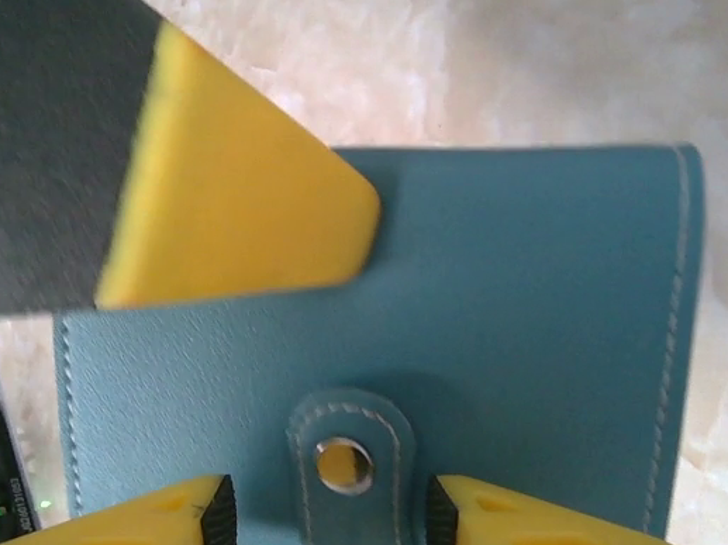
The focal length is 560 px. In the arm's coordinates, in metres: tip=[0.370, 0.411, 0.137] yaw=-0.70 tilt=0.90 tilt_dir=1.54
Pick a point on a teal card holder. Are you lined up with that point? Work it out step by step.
Teal card holder: pixel (525, 302)
Where the gripper would land, going straight down: (332, 502)
Error right in the image ≈ 0.033 m
Error up in the image ≈ 0.032 m
Image right, in the arm's axes = (cos(yaw), sin(yaw)) = (cos(-0.70), sin(-0.70)) = (0.765, -0.644)
Image up, in the arm's axes = (-sin(yaw), cos(yaw)) = (0.644, 0.765)
Move = error right · image right + error up · image up = 0.033 · (0.765, -0.644) + 0.032 · (0.644, 0.765) = (0.046, 0.003) m
Target = tip + move = (0.370, 0.411) + (0.046, 0.003) = (0.416, 0.414) m
Length of the move = √(0.046² + 0.003²) = 0.046 m
Lined up (within 0.02 m)? 0.046 ≥ 0.02, so no
